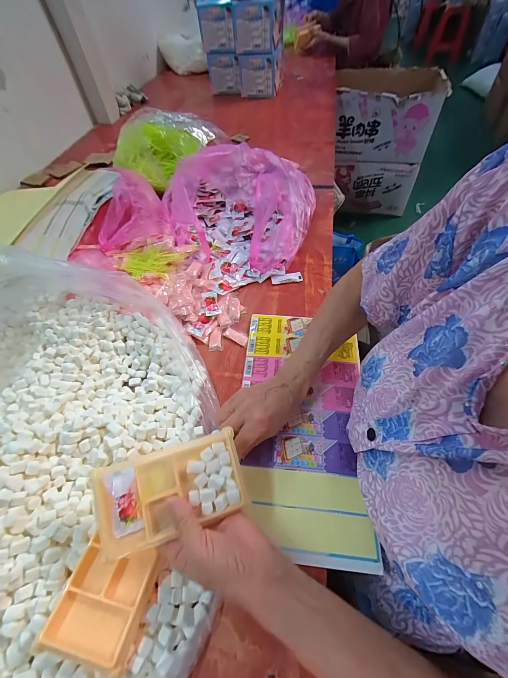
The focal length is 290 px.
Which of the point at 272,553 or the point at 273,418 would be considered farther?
the point at 273,418

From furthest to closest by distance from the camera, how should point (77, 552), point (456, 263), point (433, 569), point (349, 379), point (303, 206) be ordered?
point (303, 206) > point (349, 379) > point (77, 552) > point (456, 263) > point (433, 569)

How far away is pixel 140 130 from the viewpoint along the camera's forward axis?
0.71 metres

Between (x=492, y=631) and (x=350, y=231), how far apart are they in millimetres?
1982

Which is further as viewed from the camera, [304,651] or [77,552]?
[77,552]

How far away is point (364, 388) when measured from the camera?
13.35 inches

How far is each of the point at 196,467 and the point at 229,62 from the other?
1.65 m

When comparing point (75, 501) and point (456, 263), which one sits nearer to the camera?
point (456, 263)

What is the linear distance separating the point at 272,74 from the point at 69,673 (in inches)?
66.04

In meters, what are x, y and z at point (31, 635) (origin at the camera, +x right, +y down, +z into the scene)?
(-0.198, 0.263, 0.255)

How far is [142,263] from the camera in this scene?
54.0 cm

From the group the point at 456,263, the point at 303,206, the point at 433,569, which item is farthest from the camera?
the point at 303,206

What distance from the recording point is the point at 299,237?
581mm

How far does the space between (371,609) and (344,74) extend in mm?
2133

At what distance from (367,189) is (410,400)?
185.9 cm

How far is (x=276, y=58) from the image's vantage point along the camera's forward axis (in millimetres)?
1155

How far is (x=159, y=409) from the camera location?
40.3 cm

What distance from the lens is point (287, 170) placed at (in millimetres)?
634

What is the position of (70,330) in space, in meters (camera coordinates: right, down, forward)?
(-0.292, -0.013, 0.456)

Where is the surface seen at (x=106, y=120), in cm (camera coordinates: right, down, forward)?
(-60.1, -89.1, 117.3)

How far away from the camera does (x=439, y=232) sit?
25.9cm

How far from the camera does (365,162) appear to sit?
1.65m

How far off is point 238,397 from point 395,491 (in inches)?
7.63
